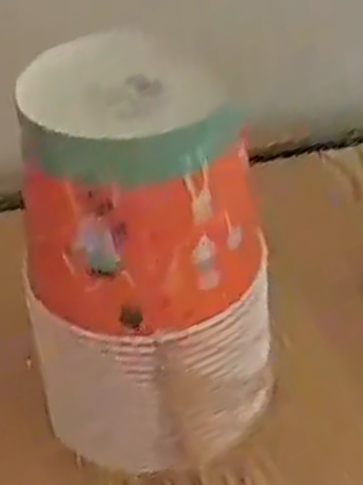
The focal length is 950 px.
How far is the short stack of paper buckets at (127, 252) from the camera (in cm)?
60.5
